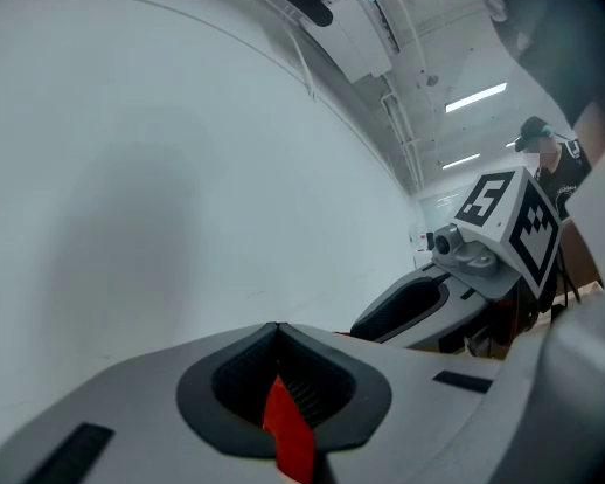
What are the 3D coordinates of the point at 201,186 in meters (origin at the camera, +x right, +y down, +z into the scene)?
(-0.200, -0.112, 0.307)

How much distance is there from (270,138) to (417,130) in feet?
13.846

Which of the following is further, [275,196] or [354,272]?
[354,272]

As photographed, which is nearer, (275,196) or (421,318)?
(421,318)

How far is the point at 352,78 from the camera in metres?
1.450

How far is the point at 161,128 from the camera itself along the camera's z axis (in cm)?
25.0

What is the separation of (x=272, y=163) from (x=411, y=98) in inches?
137.63

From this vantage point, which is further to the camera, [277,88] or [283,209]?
[277,88]

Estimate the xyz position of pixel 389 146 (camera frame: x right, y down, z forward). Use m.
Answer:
(1.795, -1.880, 3.181)

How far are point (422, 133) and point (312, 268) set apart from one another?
4507 mm

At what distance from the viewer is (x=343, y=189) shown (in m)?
0.893

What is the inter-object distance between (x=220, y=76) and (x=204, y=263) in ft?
1.920

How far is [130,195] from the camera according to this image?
0.654ft

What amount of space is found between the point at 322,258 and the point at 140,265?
50.1cm

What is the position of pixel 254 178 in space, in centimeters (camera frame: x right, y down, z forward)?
(-12.2, -16.4, 42.4)

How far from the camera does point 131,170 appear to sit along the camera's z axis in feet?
0.664

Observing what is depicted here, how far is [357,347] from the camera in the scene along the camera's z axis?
0.234 ft

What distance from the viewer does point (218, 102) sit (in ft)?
1.233

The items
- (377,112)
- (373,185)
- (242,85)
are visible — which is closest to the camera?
(242,85)

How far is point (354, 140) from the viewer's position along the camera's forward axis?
1369mm

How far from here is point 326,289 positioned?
1.892ft

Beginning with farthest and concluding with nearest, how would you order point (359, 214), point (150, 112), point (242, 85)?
point (359, 214), point (242, 85), point (150, 112)

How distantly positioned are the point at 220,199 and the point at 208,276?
0.529 feet
